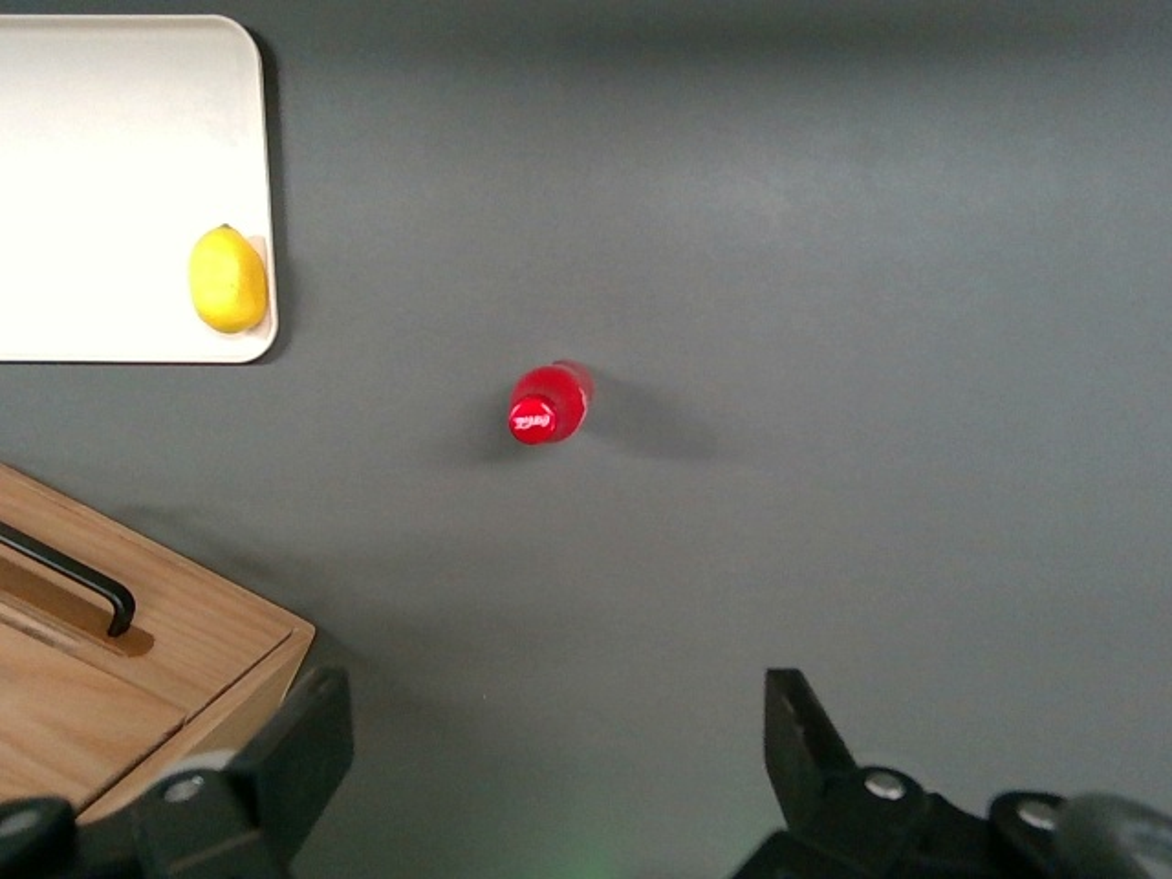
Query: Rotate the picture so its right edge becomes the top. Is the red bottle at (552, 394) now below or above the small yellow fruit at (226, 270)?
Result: Above.
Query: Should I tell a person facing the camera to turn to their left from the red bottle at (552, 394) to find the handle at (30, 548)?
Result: No.
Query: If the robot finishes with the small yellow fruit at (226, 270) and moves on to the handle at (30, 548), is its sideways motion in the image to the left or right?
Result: Left.
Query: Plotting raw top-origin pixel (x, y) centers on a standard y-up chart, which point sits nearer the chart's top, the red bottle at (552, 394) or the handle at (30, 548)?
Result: The handle.
